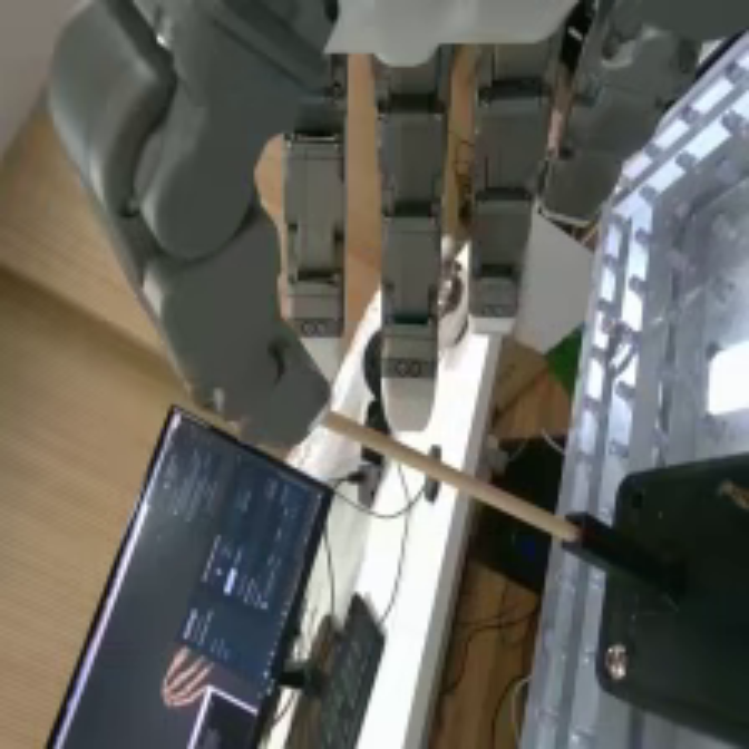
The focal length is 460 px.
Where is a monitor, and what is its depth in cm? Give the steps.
Location: (192, 636)
Endpoints: (113, 577), (292, 643)
Size in pixels = √((292 - 113)² + (643 - 577)²) = 191 px
Actual size ≈ 32.6 cm
Depth = focal length × actual size / size in pixels = 460 × 32.6 / 191 = 78.5 cm
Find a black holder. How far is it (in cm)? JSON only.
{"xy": [673, 623], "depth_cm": 16.4}
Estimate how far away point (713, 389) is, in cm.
20.1
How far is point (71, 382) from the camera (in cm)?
235.9
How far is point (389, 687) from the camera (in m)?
0.555
